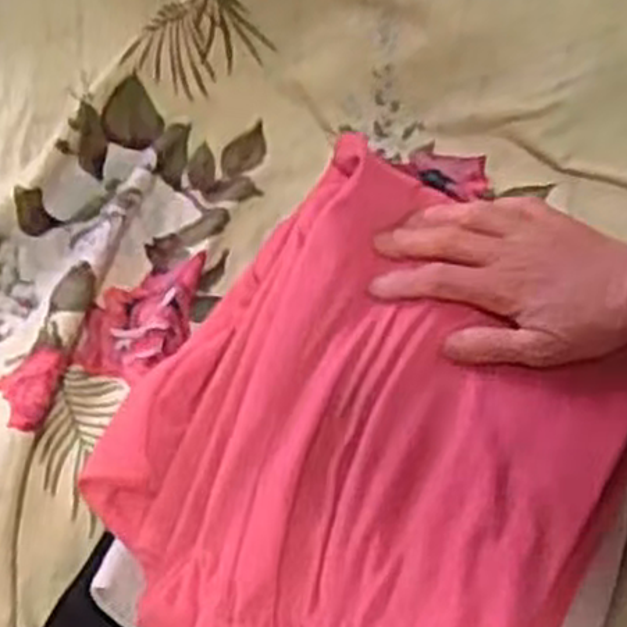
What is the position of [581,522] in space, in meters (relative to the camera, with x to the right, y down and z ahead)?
(0.142, 0.110, 0.552)

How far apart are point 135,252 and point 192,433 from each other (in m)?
0.18

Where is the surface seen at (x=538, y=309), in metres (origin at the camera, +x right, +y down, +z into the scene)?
(0.120, -0.002, 0.567)

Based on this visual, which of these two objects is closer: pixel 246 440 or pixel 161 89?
pixel 246 440

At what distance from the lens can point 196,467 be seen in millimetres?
575

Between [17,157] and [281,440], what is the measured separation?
0.29 m

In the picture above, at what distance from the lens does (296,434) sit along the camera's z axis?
587 mm

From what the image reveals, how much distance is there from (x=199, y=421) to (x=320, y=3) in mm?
312

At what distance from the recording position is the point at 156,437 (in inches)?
22.53

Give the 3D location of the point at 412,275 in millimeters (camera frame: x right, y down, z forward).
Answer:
(56, -20, 602)

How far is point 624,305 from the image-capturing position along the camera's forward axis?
0.54 meters

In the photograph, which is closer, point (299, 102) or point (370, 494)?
point (370, 494)

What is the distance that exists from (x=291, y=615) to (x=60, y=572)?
0.547 feet

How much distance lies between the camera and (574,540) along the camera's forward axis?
0.55 m

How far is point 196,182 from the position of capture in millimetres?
740

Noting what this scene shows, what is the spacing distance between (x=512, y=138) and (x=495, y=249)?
17.7 centimetres

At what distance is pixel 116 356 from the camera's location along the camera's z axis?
26.48 inches

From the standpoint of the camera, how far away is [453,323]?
1.931ft

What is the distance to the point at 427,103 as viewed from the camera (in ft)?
2.46

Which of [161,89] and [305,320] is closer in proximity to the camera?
[305,320]

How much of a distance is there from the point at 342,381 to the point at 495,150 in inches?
9.40
